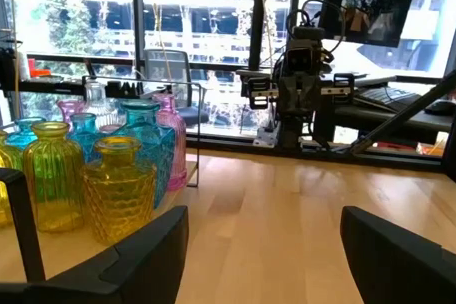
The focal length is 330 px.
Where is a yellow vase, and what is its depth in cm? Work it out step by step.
Position in the image: (54, 162)
Edges: (53, 122), (53, 231)
Apparent size = 231 − 122 = 109 px
True size ≈ 11.5 cm
Depth = focal length × true size ÷ apparent size = 330 × 11.5 ÷ 109 = 34.8 cm
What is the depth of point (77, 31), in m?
3.130
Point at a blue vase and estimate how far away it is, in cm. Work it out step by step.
Position in the image: (156, 135)
Edges: (124, 100), (169, 178)
Apparent size = √((169 − 124)² + (178 − 100)²) = 90 px
True size ≈ 11.0 cm
Depth = focal length × true size ÷ apparent size = 330 × 11.0 ÷ 90 = 40.3 cm
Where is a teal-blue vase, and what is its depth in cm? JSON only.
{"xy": [85, 134], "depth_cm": 37.4}
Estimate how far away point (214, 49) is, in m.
3.135
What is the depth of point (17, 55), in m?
1.956
